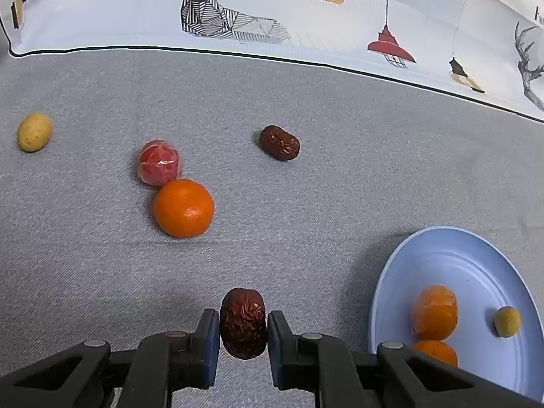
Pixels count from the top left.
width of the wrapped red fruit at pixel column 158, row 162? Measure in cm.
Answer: 2.8
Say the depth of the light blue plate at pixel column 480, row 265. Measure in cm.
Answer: 27.6
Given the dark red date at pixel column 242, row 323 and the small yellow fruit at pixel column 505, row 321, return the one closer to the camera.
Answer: dark red date
